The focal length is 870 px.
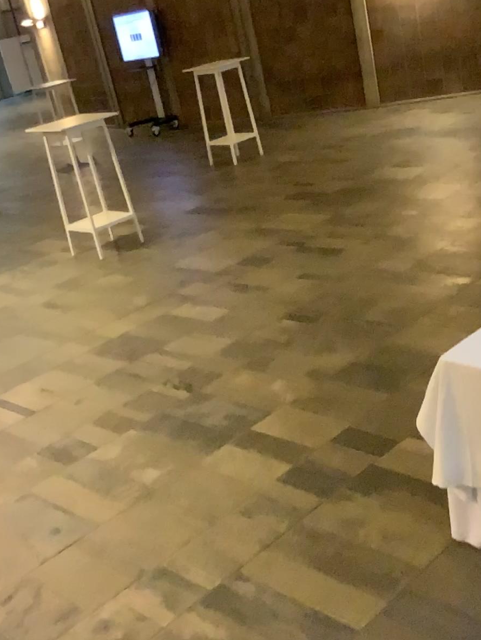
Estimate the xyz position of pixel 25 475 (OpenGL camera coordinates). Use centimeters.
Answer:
(-105, -76, -428)

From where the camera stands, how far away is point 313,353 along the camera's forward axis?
4.86 metres

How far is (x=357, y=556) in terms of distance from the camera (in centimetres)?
311

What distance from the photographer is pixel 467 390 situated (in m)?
2.71

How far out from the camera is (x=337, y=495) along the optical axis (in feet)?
11.6

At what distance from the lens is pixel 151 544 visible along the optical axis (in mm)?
3483

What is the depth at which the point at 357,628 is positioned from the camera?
2753 mm

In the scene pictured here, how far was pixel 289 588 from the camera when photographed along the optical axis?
9.93 feet

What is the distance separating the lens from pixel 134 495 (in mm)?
3870

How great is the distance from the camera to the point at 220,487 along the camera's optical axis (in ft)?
12.4
